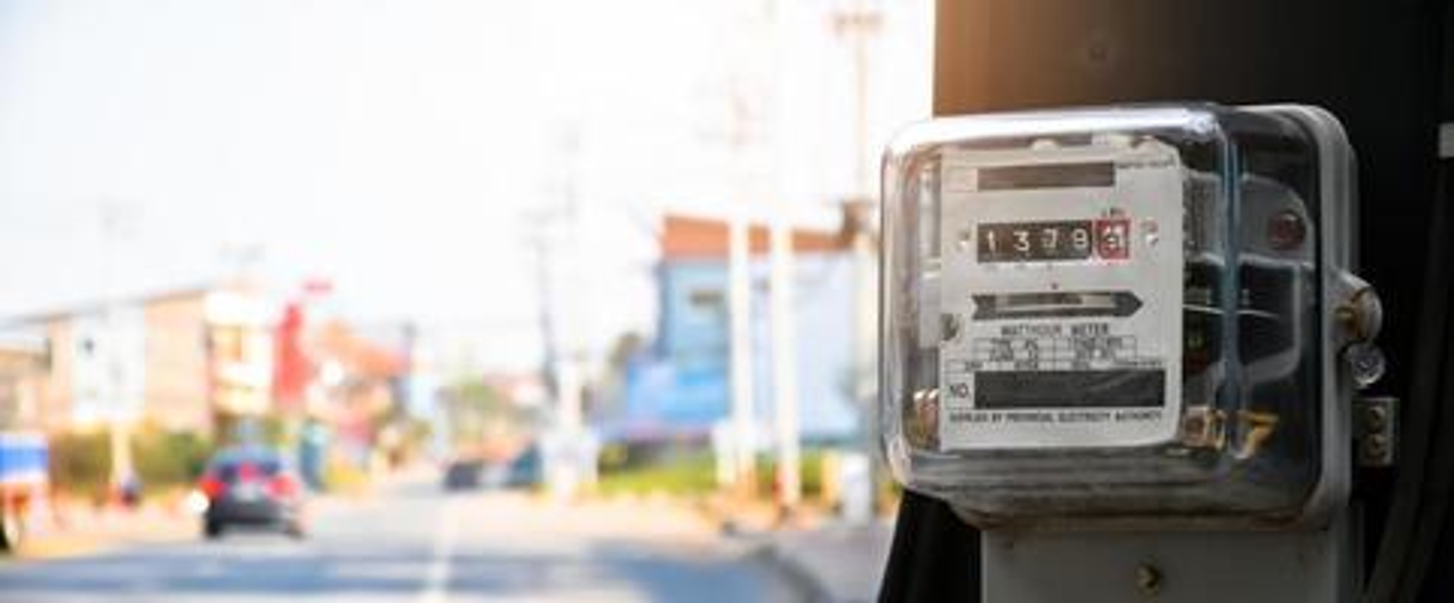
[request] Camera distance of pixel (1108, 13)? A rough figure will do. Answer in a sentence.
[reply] The scene depth at pixel (1108, 13) is 1186 millimetres.
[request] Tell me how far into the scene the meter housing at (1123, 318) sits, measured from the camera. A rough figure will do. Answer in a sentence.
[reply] The meter housing at (1123, 318) lies at roughly 1149 millimetres from the camera.
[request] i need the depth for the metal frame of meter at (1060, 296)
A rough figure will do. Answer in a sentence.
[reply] The camera is separated from the metal frame of meter at (1060, 296) by 1153 millimetres.
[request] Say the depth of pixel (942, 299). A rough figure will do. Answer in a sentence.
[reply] In this image, the depth of pixel (942, 299) is roughly 1158 millimetres.
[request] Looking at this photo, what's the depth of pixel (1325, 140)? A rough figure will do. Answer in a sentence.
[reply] The scene depth at pixel (1325, 140) is 1154 millimetres.
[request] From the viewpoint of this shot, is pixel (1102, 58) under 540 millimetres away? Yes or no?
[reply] no
